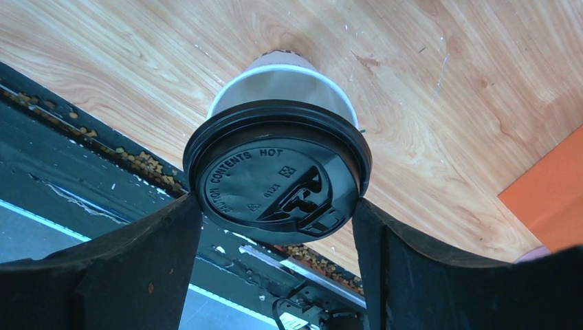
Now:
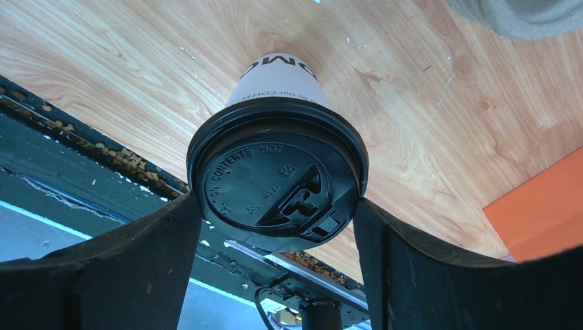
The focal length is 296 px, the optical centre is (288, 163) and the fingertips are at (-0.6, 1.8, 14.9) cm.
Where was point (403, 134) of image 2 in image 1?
[408, 118]
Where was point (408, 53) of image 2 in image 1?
[402, 36]
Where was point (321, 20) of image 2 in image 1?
[320, 11]
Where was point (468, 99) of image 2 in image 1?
[465, 77]
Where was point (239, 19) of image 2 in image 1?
[247, 15]
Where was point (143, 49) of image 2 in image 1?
[162, 48]
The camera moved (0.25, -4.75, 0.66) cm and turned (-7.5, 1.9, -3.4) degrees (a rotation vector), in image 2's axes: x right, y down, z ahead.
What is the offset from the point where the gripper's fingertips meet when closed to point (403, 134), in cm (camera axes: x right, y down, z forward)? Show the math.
In image 1: (408, 118)
Lens distortion: small
Without the rotation = (408, 118) rotated by (7.5, -1.9, 3.4) degrees = (403, 85)
Parallax in y = 85 - 134 = -49 px
Pixels from centre = 85 - 163 = -78 px
Depth = (focal length * move down - pixels from centre * move ahead) / parallax = (296 * (-4.75) - (-78) * 0.66) / (-49) = (-1406 - (-51.48)) / (-49) = -1354.52 / (-49) = 27.6 cm
Right of the camera = (x - centre x) * depth / focal length = (403 - 288) * 27.6 / 296 = 10.7 cm
Down from the camera = (y - centre y) * depth / focal length = (134 - 163) * 27.6 / 296 = -2.7 cm
From the fingertips = (right, down, depth) - fingertips = (10.7, -2.7, 27.6) - (-0.6, 1.8, 14.9) = (11.3, -4.5, 12.7) cm
If I closed now, would that point be between the fingertips? no
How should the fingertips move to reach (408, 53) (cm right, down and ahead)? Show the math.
In image 1: (402, 36)
Lens distortion: small
Without the rotation = (402, 36) rotated by (7.5, -1.9, 3.4) degrees = (407, -3)
Parallax in y = -3 - 53 = -56 px
Pixels from centre = -3 - 163 = -166 px
Depth = (focal length * move down - pixels from centre * move ahead) / parallax = (296 * (-4.75) - (-166) * 0.66) / (-56) = (-1406 - (-109.56)) / (-56) = -1296.44 / (-56) = 23.2 cm
Right of the camera = (x - centre x) * depth / focal length = (408 - 288) * 23.2 / 296 = 9.4 cm
Down from the camera = (y - centre y) * depth / focal length = (53 - 163) * 23.2 / 296 = -8.6 cm
From the fingertips = (right, down, depth) - fingertips = (9.4, -8.6, 23.2) - (-0.6, 1.8, 14.9) = (10.0, -10.4, 8.3) cm
If I closed now, would that point be between the fingertips? no
